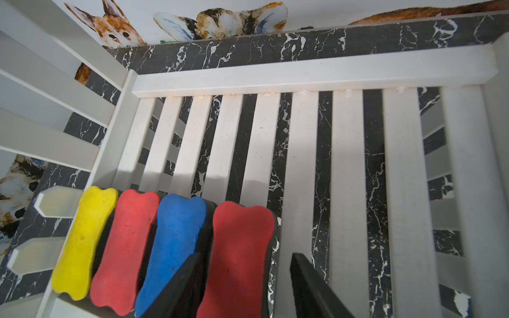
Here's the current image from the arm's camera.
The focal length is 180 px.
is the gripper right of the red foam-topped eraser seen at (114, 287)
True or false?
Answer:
True
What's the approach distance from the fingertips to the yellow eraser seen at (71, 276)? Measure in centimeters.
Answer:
1.4
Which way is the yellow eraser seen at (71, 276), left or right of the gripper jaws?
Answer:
left
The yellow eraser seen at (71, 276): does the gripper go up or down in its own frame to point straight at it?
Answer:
down
